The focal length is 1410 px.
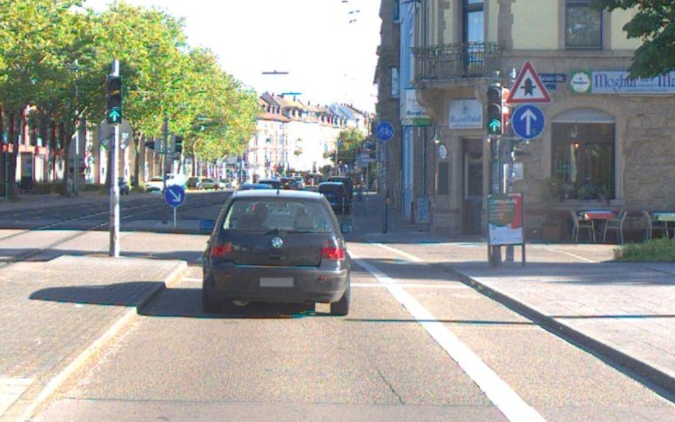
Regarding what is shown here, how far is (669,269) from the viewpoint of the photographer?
2338 centimetres

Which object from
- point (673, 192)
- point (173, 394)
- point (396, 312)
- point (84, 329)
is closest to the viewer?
point (173, 394)

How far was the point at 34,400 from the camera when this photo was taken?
9.46 m

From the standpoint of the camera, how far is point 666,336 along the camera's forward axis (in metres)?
13.9

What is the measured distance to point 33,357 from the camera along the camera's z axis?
11398 mm

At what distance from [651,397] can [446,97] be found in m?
31.4

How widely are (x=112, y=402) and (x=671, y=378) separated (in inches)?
172

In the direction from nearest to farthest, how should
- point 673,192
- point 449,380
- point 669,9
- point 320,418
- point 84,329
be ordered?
1. point 320,418
2. point 449,380
3. point 84,329
4. point 669,9
5. point 673,192

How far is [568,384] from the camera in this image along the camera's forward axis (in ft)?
36.7

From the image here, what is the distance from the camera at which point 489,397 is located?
10.4 meters

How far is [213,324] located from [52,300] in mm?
2397

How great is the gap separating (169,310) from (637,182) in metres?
25.4

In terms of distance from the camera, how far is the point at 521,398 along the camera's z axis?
10234 millimetres

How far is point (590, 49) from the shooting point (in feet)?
131

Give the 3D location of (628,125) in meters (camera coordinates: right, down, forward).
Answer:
(8.22, -2.33, 39.83)

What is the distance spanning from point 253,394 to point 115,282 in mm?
9735

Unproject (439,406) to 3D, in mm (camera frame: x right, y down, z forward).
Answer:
(723, 1322, 10026)

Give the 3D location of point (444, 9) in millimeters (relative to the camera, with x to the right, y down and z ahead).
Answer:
(3178, -5710, 41575)

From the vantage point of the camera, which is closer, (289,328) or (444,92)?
(289,328)

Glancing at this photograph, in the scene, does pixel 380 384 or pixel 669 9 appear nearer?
pixel 380 384

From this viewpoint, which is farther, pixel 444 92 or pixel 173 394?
pixel 444 92

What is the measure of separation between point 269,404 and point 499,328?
19.4 ft

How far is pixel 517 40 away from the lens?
1573 inches
